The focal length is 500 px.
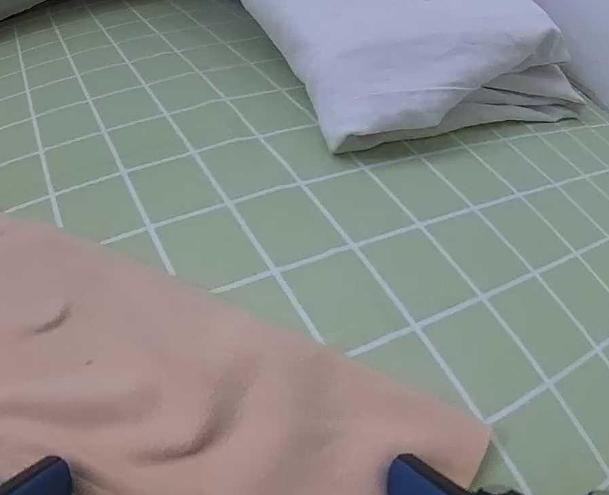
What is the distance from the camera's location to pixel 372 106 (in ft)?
0.814

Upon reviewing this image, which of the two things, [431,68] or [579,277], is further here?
[431,68]

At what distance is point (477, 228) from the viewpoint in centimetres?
23.5

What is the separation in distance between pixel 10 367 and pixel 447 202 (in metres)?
0.209

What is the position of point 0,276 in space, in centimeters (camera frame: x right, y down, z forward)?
(-12.8, 0.8, 18.6)

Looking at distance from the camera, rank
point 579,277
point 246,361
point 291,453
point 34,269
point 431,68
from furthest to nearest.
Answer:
point 431,68 → point 579,277 → point 34,269 → point 246,361 → point 291,453

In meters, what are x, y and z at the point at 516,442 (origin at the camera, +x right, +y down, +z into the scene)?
(0.077, 0.064, 0.157)

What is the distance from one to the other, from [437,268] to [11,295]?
17.8cm

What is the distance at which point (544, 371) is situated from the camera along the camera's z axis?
180 millimetres

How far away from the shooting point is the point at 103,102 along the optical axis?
0.293 metres

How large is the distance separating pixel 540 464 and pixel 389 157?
0.565 feet

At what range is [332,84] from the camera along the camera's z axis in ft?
0.836

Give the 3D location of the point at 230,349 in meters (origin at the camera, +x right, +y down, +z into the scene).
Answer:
(-0.024, 0.034, 0.164)

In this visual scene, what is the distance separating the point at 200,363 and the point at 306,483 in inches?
2.09

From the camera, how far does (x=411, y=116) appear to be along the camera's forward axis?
0.252 metres

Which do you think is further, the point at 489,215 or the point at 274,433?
the point at 489,215

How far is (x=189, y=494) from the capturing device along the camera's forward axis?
0.427 ft

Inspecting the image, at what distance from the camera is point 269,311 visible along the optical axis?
0.187 m

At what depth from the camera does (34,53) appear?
358 mm

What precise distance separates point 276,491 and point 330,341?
2.44 inches

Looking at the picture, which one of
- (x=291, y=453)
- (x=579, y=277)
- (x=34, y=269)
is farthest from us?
(x=579, y=277)

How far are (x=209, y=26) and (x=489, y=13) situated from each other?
0.227 m

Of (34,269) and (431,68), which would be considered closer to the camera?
(34,269)
